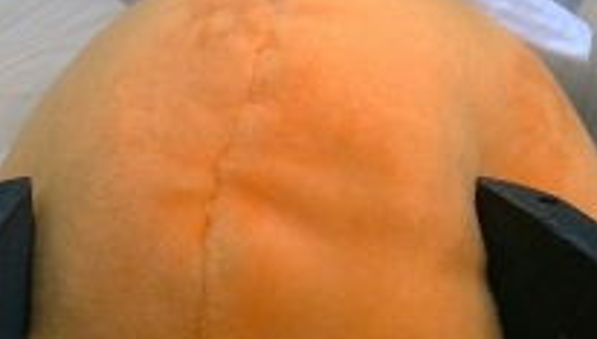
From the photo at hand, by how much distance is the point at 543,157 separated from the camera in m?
0.104

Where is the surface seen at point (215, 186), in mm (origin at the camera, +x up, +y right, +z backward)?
(-2, -11, -83)

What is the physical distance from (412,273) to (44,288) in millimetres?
50

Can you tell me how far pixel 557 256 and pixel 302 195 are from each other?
3.2 cm

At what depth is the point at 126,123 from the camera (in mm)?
89

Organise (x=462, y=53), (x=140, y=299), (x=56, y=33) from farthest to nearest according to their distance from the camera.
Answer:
(x=56, y=33), (x=462, y=53), (x=140, y=299)

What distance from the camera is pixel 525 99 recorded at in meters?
0.107

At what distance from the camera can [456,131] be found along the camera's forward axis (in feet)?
0.314

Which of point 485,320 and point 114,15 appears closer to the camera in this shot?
point 485,320

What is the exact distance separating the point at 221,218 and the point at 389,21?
0.041m

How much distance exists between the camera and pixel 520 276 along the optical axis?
0.290 ft

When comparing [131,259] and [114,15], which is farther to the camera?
[114,15]

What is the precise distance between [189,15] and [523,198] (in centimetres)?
5.5

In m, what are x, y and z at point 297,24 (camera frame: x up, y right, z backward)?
(0.021, -0.001, -0.094)

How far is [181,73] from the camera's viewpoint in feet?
0.299

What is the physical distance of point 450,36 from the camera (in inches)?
4.07

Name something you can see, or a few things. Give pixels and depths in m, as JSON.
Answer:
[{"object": "ball", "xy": [276, 265], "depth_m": 0.080}]

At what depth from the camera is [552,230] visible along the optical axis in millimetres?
84
